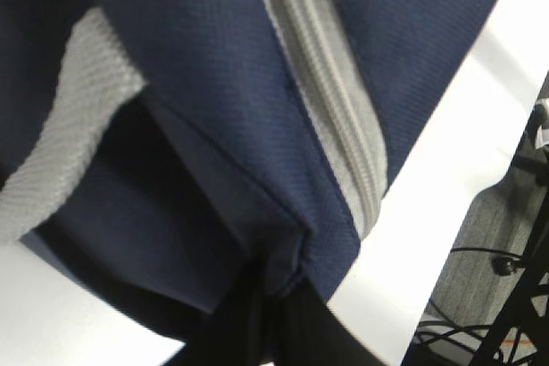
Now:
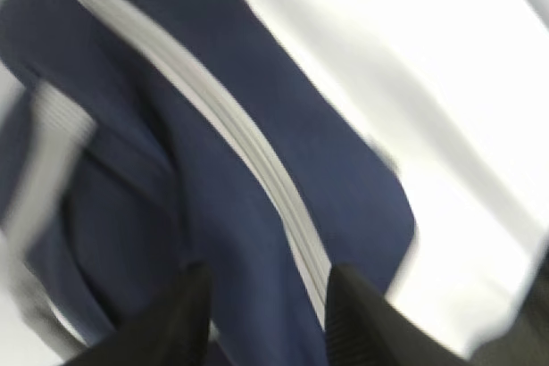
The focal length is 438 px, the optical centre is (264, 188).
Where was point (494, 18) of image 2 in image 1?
out of view
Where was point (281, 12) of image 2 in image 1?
out of view
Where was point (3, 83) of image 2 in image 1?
out of view
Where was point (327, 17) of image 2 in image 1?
out of view
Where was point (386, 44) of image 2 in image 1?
out of view
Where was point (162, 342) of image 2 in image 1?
on the gripper
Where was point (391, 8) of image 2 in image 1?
out of view
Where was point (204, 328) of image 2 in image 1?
on the gripper
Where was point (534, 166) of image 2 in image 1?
[526, 20]
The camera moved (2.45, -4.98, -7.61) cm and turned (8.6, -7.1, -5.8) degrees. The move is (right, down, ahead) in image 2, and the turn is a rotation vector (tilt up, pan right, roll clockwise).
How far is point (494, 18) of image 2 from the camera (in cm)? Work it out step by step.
Match in image 1: out of view, so can't triangulate
Estimated depth ≈ 56.3 cm
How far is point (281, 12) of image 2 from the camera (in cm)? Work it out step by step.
Match in image 1: out of view, so can't triangulate
Estimated depth ≈ 44.3 cm
